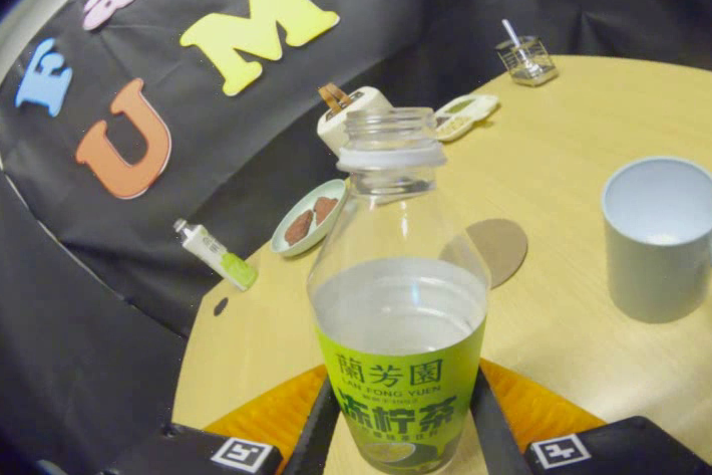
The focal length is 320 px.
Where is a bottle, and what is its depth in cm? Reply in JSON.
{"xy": [400, 281], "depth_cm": 9.2}
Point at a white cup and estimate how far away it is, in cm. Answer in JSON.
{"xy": [654, 269], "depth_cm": 12.6}
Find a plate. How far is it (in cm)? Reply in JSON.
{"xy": [333, 189], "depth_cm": 66.5}
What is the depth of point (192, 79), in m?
0.568
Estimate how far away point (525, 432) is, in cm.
7.6
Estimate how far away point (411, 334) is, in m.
0.090
